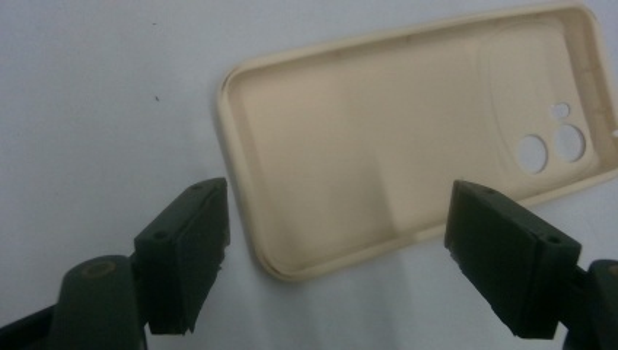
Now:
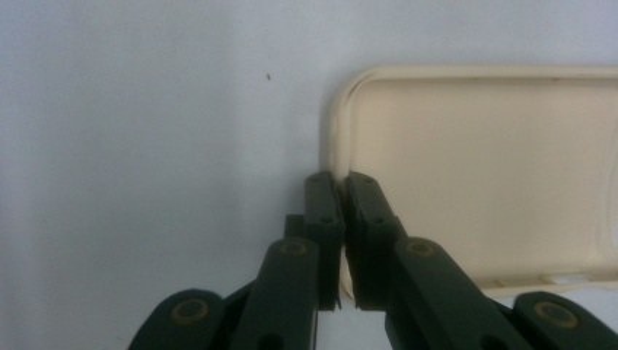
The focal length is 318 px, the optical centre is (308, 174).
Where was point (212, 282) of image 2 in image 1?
hidden
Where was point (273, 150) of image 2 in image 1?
[177, 159]
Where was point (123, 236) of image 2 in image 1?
[53, 275]
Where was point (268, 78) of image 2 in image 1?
[157, 99]
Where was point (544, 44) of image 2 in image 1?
[389, 15]
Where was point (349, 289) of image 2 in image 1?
[286, 272]
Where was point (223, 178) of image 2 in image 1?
[138, 195]
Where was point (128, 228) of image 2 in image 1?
[58, 265]
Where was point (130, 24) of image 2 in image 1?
[26, 84]
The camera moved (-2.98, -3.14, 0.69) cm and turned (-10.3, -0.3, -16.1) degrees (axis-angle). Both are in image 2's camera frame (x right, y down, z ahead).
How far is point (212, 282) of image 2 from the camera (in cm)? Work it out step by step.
In image 1: hidden, so can't triangulate
Estimated depth ≈ 11.3 cm
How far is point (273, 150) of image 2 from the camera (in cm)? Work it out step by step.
In image 1: (177, 159)
Lens distortion: small
Corrected for the turn = (177, 159) rotated by (10.3, 0.3, 16.1) degrees = (192, 64)
Parallax in y = 64 − 150 = -86 px
Pixels from centre = 64 − 174 = -110 px
Depth = (focal length × move down − pixels from centre × move ahead) / parallax = (318 × (-3.14) − (-110) × 0.69) / (-86) = (-998.52 − (-75.9)) / (-86) = -922.62 / (-86) = 10.7 cm
